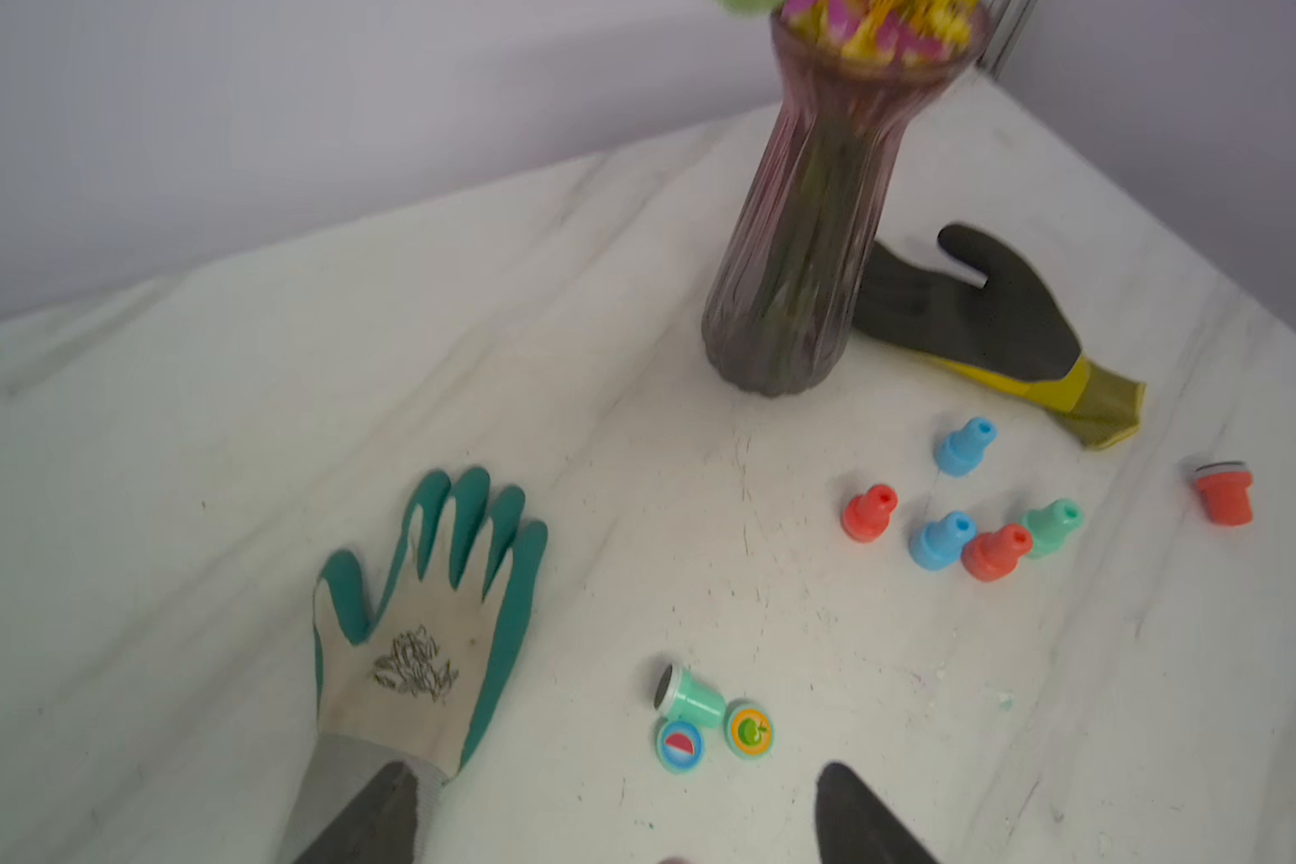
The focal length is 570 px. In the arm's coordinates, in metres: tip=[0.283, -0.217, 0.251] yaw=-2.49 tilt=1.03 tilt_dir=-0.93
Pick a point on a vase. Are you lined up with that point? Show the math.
Vase: pixel (798, 268)
Where the gripper would land if lowered vertically: (615, 835)
Gap right in the picture ≈ 0.106 m
Gap up in the picture ≈ 0.265 m
Picture right, in the arm's axes = (cos(yaw), sin(yaw)) = (cos(-2.49), sin(-2.49)) = (-0.795, -0.606)
Picture up, in the arm's axes = (-sin(yaw), cos(yaw)) = (0.606, -0.795)
Move = gap right * picture right + gap up * picture up = 0.106 * (-0.795, -0.606) + 0.265 * (0.606, -0.795) = (0.076, -0.275) m
Target = tip + move = (0.283, -0.217) + (0.076, -0.275) = (0.359, -0.492) m
Distance to move = sqrt(0.076^2 + (-0.275)^2) = 0.285 m
Lined up (within 0.02 m)? 0.285 >= 0.02, so no
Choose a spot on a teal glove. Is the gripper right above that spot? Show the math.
Teal glove: pixel (432, 626)
Where the gripper would land if lowered vertically: (615, 835)
Gap right in the picture ≈ -0.106 m
Gap up in the picture ≈ 0.097 m
Picture right, in the arm's axes = (cos(yaw), sin(yaw)) = (cos(-2.49), sin(-2.49)) = (-0.795, -0.606)
Picture up, in the arm's axes = (-sin(yaw), cos(yaw)) = (0.606, -0.795)
Move = gap right * picture right + gap up * picture up = -0.106 * (-0.795, -0.606) + 0.097 * (0.606, -0.795) = (0.143, -0.013) m
Target = tip + move = (0.283, -0.217) + (0.143, -0.013) = (0.426, -0.230) m
Distance to move = sqrt(0.143^2 + (-0.013)^2) = 0.144 m
Lined up (within 0.02 m)? 0.144 >= 0.02, so no
